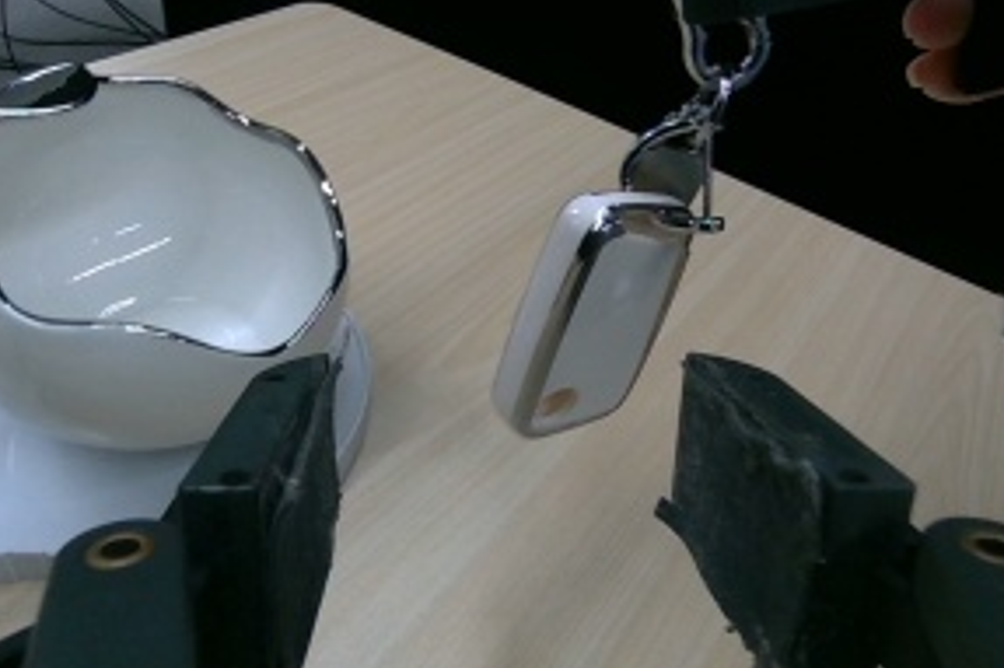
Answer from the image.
Operator: With the camera turning leftward, would whatever is at the centre of the current view leave the shot earlier or later than the bowl located at (131,260)?
Robot: Earlier.
Operator: Someone sees this photo reflected in a mirror. Which half, right or left, should they look at to find the bowl located at (131,260)?
Robot: Right.
